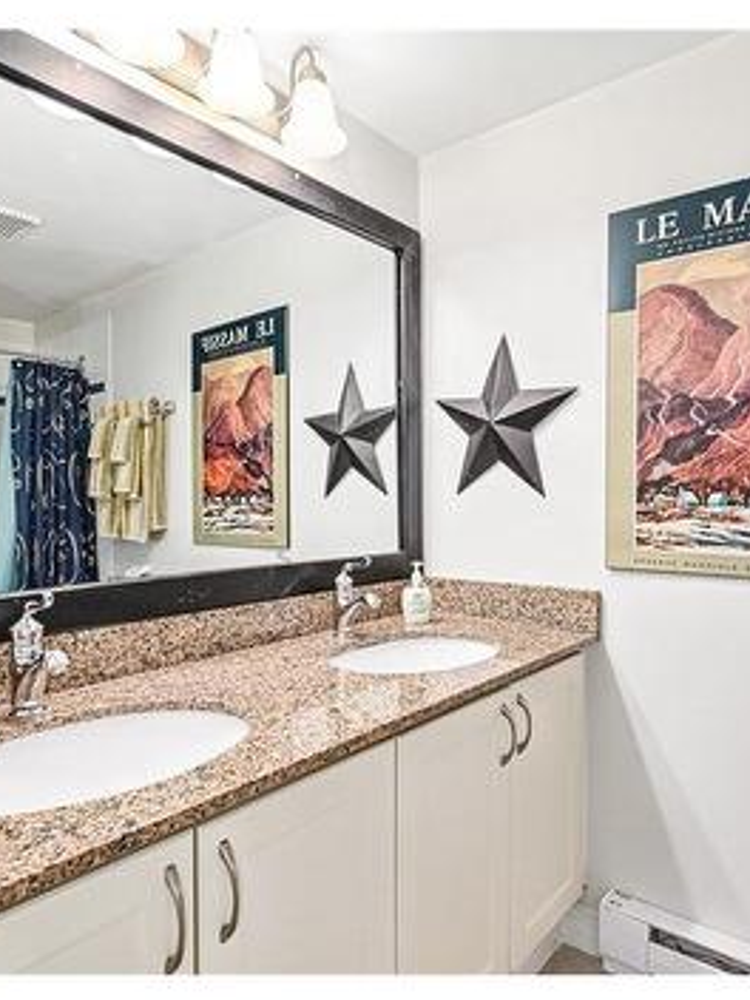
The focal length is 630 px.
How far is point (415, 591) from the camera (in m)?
1.764
